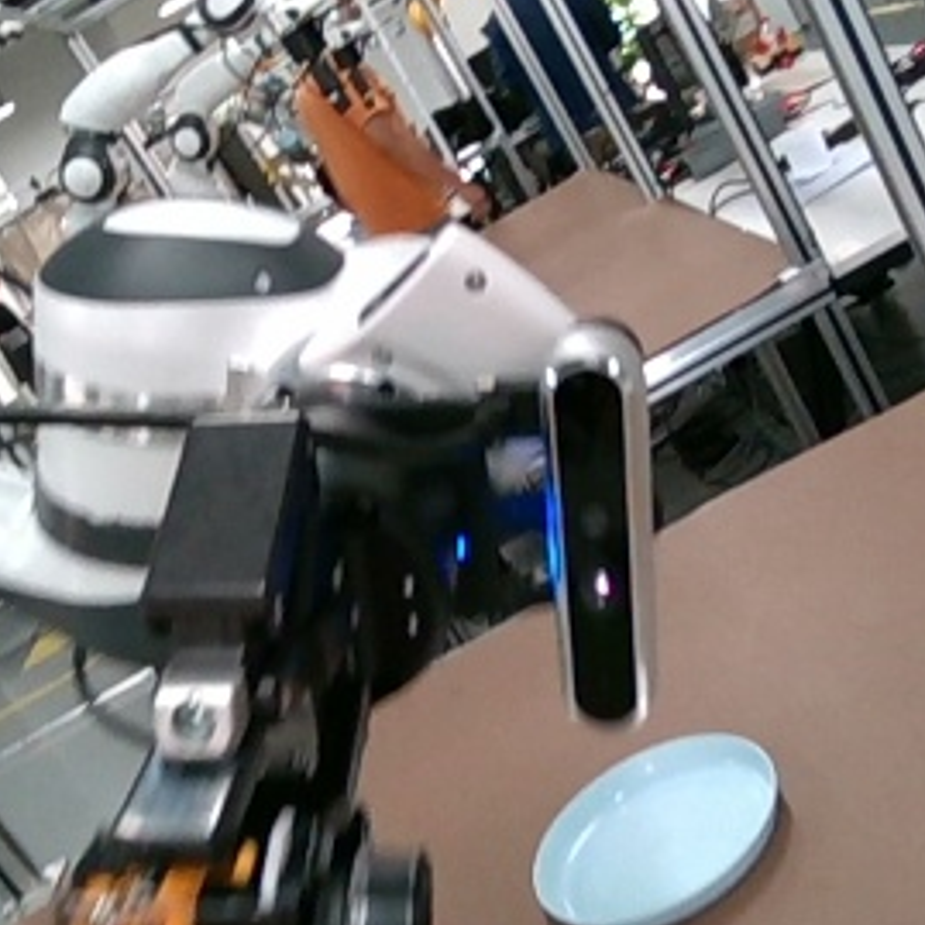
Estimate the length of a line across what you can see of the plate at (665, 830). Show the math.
Physical span ≈ 18.0 cm
Edge pixels: (549, 909), (769, 763)
Span in the image = √((769 − 549)² + (909 − 763)²) = 264 px
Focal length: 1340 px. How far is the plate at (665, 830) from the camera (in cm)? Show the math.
Distance from the camera = focal length × physical span ÷ span in the image = 1340 × 18.0 ÷ 264 = 91.4 cm
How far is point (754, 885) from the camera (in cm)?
83.7
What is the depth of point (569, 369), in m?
0.358
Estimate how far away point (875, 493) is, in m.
1.222
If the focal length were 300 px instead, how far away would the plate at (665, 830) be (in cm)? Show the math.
Distance from the camera = focal length × physical span ÷ span in the image = 300 × 18.0 ÷ 264 = 20.5 cm
